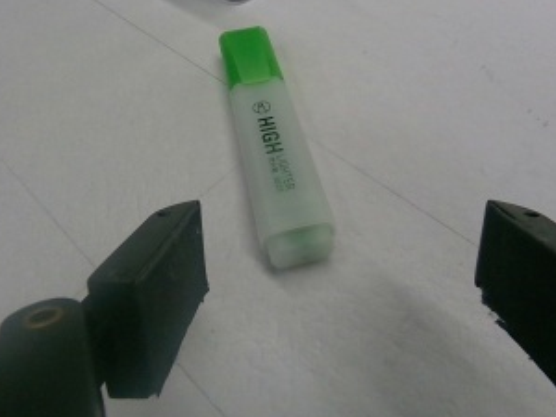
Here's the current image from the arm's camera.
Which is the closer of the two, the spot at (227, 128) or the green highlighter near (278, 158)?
Between the spot at (227, 128) and the green highlighter near (278, 158), the one that comes first in depth is the green highlighter near (278, 158).
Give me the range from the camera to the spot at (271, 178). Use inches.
The spot at (271, 178) appears at a camera distance of 5.5 in.
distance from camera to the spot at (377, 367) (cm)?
Seen from the camera, the spot at (377, 367) lies at a depth of 11.8 cm.
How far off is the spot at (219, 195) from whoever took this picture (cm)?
Measured from the camera, the spot at (219, 195) is 15.7 cm away.
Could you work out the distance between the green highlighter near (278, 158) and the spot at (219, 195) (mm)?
A straight line from the green highlighter near (278, 158) to the spot at (219, 195) would be 29 mm long.
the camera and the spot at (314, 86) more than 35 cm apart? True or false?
False.
